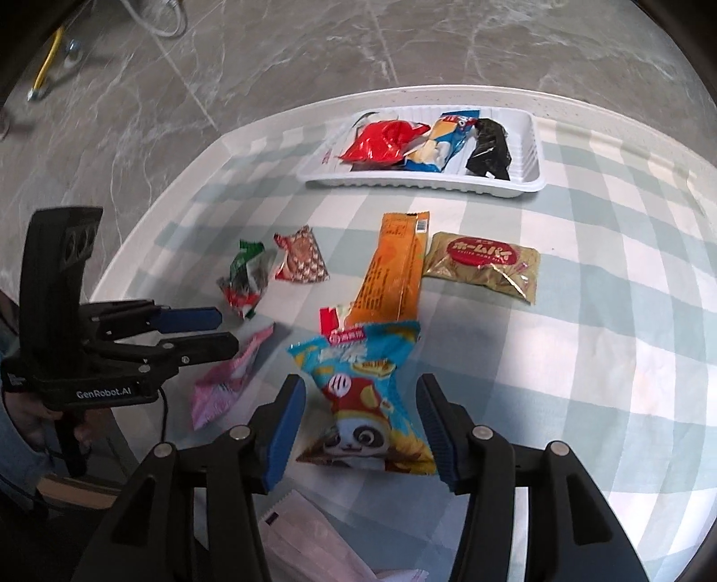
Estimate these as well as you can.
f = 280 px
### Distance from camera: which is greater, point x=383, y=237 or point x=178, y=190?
point x=178, y=190

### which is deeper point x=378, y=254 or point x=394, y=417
point x=378, y=254

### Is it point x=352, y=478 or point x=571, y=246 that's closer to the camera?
point x=352, y=478

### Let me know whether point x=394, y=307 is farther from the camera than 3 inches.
yes

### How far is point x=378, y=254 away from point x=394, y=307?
2 inches

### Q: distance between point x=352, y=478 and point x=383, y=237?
7 inches

